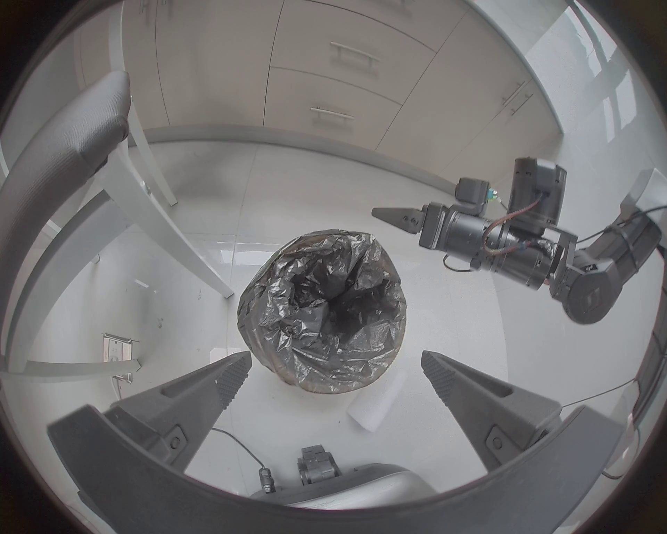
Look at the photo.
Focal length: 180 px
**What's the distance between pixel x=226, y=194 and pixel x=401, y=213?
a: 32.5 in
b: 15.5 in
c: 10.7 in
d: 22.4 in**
d

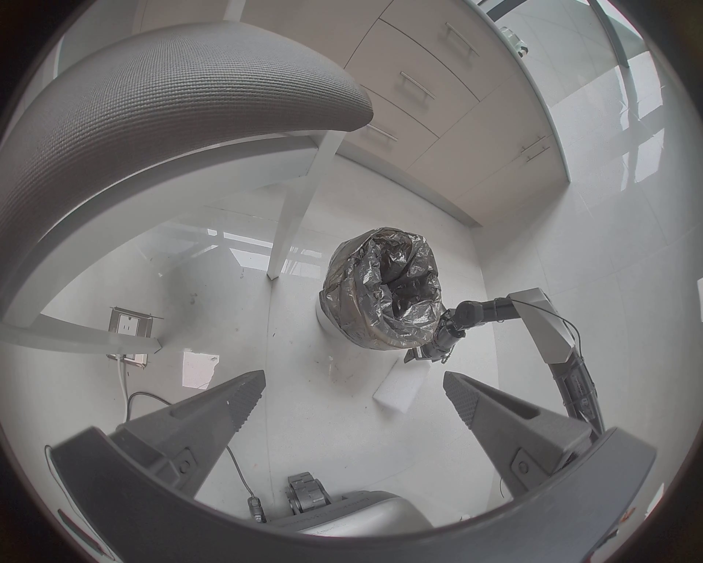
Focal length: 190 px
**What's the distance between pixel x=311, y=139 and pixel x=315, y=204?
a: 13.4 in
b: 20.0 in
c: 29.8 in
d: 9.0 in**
b

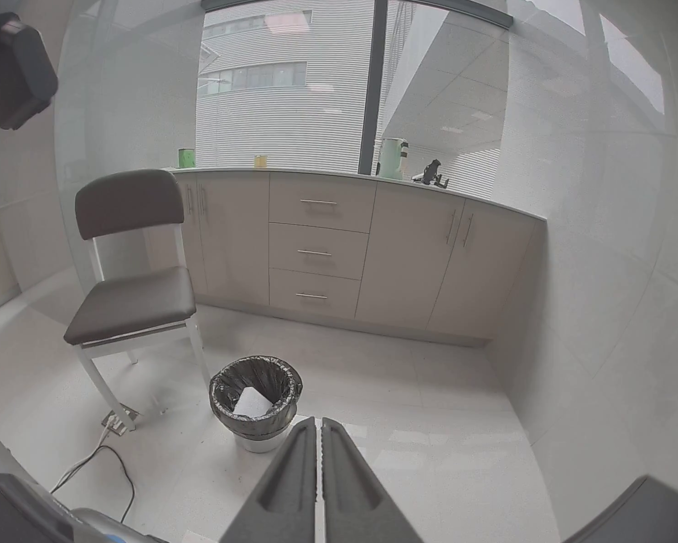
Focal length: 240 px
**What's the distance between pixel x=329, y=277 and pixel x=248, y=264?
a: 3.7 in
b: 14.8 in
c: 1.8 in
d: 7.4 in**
b

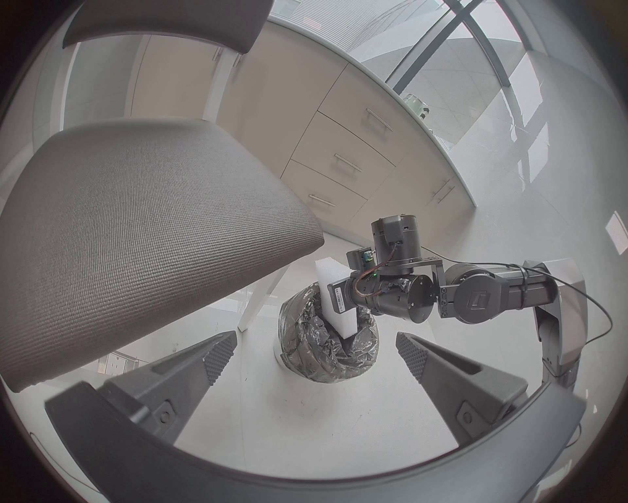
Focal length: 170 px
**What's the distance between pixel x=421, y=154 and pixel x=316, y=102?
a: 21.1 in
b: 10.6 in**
a

